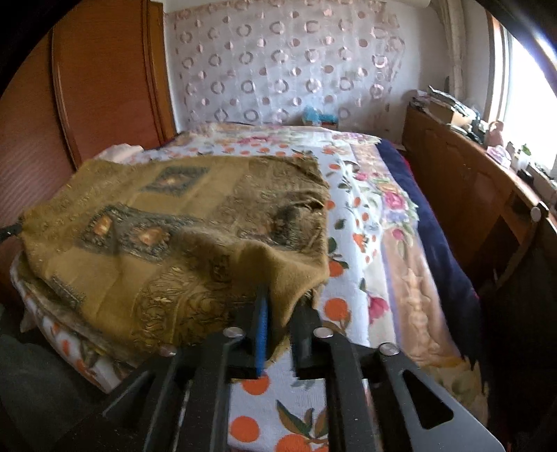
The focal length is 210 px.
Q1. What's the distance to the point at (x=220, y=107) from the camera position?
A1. About 1.818 m from the camera.

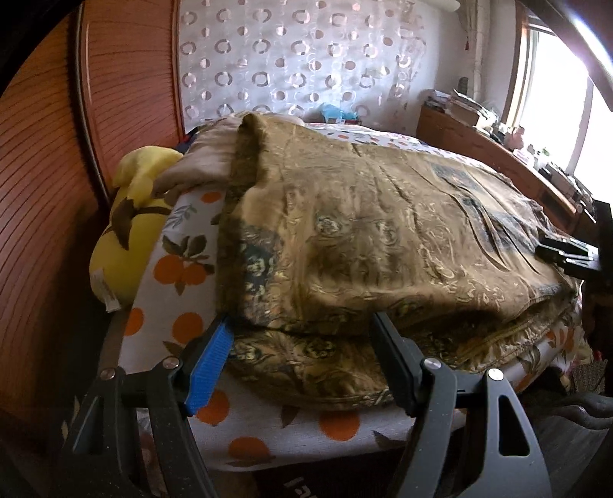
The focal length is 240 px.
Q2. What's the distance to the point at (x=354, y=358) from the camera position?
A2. About 0.114 m from the camera.

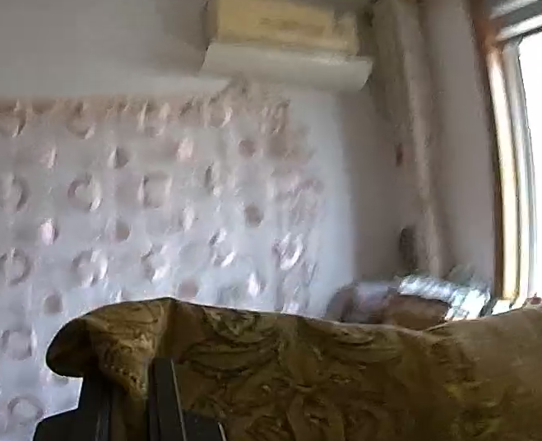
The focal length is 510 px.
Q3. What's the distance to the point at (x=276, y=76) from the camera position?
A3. About 2.323 m from the camera.

